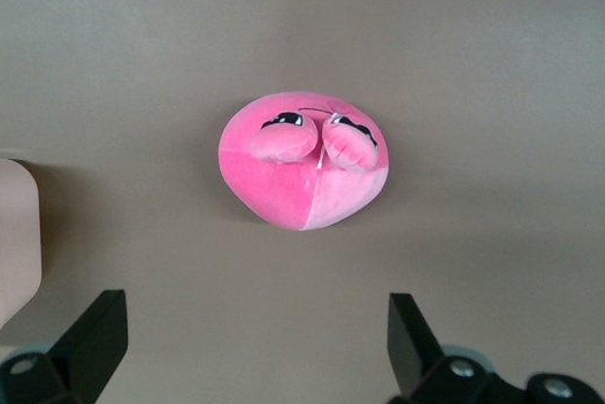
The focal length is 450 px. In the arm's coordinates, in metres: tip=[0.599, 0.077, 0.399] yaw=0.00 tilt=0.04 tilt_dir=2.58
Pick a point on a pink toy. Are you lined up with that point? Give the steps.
Pink toy: pixel (303, 169)
Going straight down, the gripper lands at: (287, 180)
Error right in the picture ~ 0.015 m
Error up in the picture ~ 0.011 m
Picture right, in the arm's axes = (cos(yaw), sin(yaw)) = (cos(0.00), sin(0.00)) = (1.000, 0.000)
Picture up, in the arm's axes = (-sin(yaw), cos(yaw)) = (0.000, 1.000)
Move = error right * picture right + error up * picture up = 0.015 * (1.000, 0.000) + 0.011 * (0.000, 1.000) = (0.015, 0.011) m
New position = tip + move = (0.599, 0.077) + (0.015, 0.011) = (0.614, 0.088) m
Length of the move = sqrt(0.015**2 + 0.011**2) = 0.019 m
Lined up (within 0.02 m)? 0.019 < 0.02, so yes
